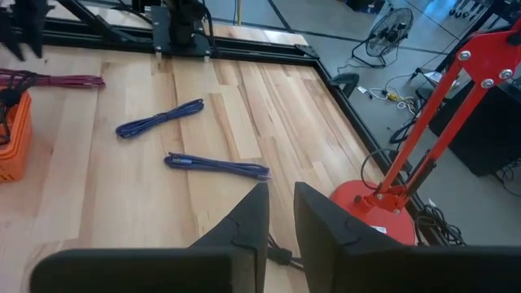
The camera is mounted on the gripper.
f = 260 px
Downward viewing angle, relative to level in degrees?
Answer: 46
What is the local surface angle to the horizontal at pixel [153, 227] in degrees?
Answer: 0
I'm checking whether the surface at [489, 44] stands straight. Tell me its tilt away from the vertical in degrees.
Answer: 0
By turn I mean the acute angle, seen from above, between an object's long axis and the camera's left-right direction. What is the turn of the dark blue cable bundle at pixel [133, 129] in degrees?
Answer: 45
